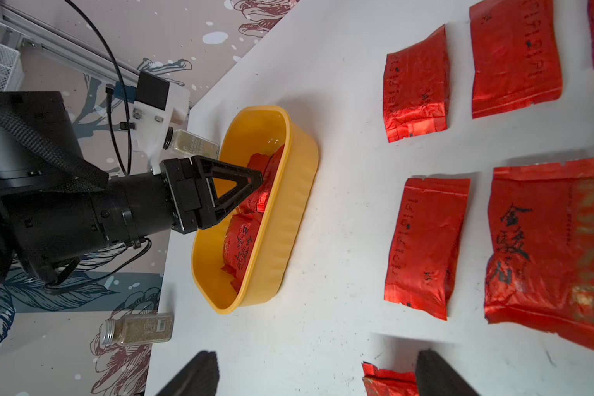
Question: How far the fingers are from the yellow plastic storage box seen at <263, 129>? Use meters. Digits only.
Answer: 0.355

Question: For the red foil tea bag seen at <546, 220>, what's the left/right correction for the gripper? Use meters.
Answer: 0.138 right

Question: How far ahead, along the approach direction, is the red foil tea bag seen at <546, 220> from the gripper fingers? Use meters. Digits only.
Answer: 0.077

